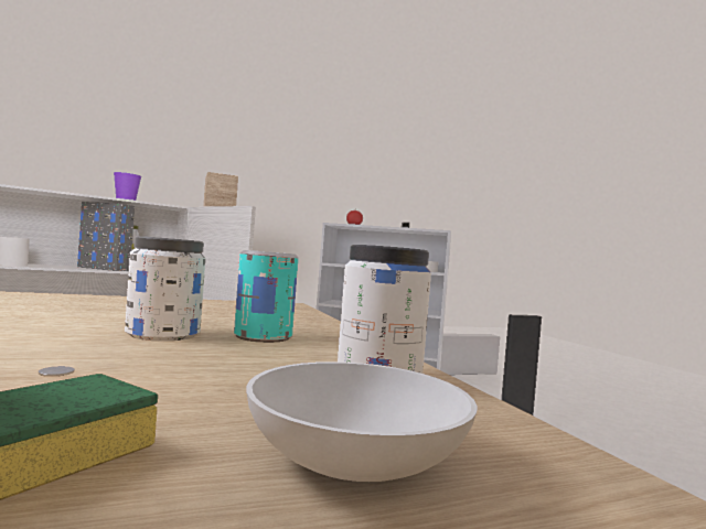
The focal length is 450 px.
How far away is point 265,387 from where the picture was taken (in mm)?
269

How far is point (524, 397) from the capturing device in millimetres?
1991

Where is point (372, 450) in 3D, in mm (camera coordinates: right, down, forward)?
(8, 80, 192)

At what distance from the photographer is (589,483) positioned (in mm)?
243

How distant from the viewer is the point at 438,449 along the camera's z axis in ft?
0.670

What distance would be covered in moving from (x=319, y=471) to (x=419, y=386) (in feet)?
0.350

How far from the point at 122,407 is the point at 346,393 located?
0.454 ft

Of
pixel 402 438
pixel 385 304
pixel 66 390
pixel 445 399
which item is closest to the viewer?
pixel 402 438

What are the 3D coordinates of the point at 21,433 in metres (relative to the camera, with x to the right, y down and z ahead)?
(-0.140, 0.071, 0.189)

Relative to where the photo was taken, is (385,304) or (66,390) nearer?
(66,390)

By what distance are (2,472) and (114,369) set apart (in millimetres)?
207

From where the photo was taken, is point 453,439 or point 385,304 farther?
point 385,304

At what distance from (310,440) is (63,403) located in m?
0.126

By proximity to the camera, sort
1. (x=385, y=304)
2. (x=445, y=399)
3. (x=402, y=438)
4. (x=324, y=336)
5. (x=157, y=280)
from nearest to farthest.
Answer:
(x=402, y=438) → (x=445, y=399) → (x=385, y=304) → (x=157, y=280) → (x=324, y=336)

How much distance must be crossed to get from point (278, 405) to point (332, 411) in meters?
0.040

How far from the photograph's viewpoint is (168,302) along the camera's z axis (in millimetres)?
501

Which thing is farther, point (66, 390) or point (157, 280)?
point (157, 280)

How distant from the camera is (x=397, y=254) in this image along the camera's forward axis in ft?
1.260

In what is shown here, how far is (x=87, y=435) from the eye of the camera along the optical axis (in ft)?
0.698

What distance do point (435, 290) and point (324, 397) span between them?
6.327 feet

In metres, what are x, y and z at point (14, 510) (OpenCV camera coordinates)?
(-0.136, 0.099, 0.180)

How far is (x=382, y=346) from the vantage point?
38.2 cm

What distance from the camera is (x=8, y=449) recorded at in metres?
0.185
